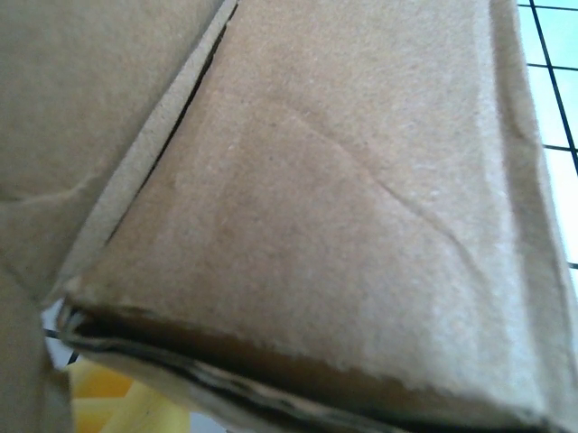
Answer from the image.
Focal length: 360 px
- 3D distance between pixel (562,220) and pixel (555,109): 11.1 cm
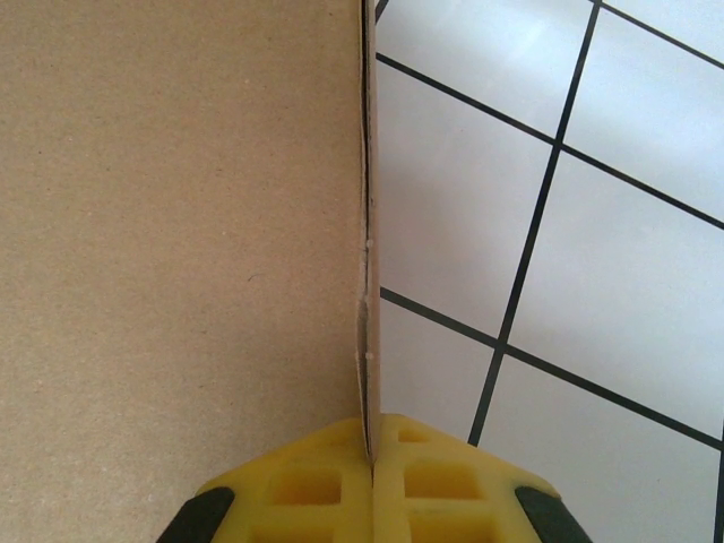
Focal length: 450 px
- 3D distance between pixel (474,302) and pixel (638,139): 12.5 cm
